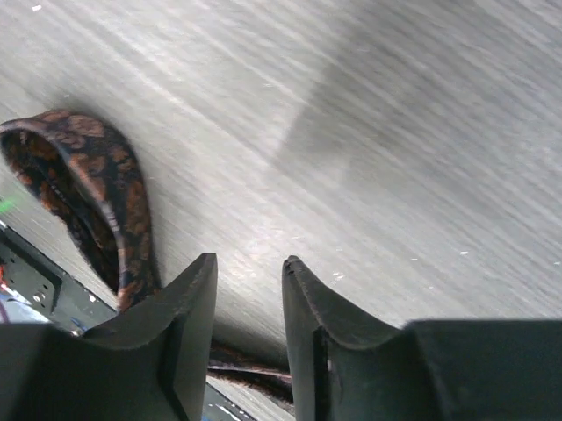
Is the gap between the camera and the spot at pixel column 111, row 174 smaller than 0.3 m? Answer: Yes.
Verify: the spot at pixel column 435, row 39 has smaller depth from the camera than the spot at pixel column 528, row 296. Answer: Yes.
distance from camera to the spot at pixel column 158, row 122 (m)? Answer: 0.196
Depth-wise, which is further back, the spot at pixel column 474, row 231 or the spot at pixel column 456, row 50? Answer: spot at pixel column 474, row 231
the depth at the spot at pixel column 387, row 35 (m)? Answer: 0.137
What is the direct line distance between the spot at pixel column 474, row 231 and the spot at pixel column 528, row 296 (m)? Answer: 0.039
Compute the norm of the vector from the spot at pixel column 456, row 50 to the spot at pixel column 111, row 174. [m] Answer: 0.169
